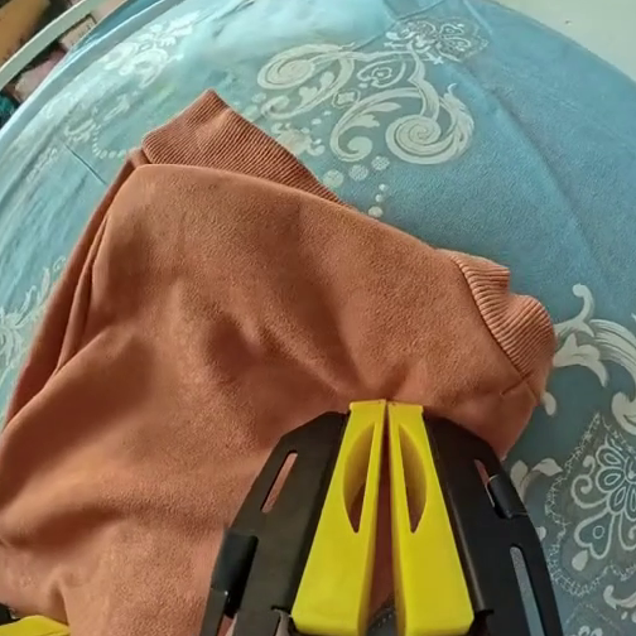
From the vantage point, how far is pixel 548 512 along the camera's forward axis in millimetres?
203

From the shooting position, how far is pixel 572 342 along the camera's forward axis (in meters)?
0.246

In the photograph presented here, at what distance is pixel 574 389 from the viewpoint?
23.3 cm

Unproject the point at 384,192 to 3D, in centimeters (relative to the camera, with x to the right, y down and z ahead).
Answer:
(5.7, -11.8, 32.1)

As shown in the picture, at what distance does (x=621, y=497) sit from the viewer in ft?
0.636

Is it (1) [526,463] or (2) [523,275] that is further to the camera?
(2) [523,275]

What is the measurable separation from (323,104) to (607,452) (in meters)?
0.449

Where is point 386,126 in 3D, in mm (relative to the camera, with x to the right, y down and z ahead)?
(63, -204, 350)

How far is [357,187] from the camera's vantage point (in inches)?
12.90

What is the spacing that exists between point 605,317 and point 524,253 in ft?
0.307

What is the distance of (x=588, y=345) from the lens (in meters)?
0.243

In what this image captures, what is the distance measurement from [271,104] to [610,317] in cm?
41.8

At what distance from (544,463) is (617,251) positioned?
22.3 centimetres

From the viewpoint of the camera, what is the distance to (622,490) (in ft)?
0.643

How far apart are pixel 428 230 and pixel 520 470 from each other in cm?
21.5

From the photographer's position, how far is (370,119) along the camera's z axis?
357 millimetres

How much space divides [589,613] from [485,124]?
1.608 feet

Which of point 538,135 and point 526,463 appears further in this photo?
point 538,135

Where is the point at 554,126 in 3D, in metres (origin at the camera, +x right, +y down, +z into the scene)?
(0.249, -0.238, 0.324)

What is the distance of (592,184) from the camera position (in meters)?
0.293

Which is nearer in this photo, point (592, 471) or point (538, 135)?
point (592, 471)
